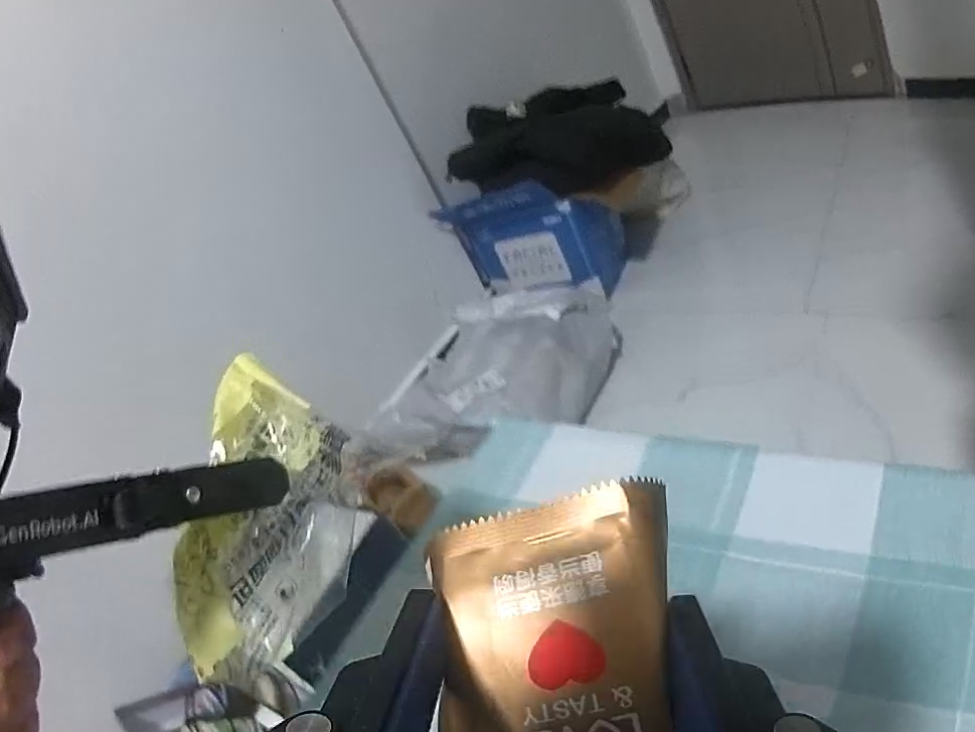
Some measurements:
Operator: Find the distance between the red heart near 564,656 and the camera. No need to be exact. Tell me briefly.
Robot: Maybe 113 mm.
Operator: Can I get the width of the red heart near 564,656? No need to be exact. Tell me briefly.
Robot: roughly 13 mm
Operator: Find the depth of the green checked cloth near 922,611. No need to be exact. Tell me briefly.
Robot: Roughly 244 mm from the viewpoint.
